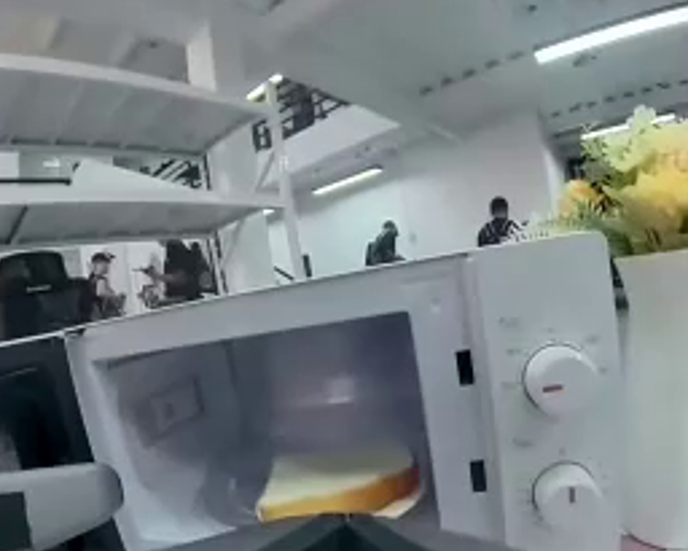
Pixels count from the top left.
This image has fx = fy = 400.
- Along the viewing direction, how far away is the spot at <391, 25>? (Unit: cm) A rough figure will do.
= 284
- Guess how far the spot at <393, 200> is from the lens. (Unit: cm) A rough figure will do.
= 501
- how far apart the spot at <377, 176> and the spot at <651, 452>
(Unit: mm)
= 5082
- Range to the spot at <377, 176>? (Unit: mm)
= 5125
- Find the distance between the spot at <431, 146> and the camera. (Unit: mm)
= 4813
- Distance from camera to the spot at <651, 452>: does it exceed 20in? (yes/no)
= No.
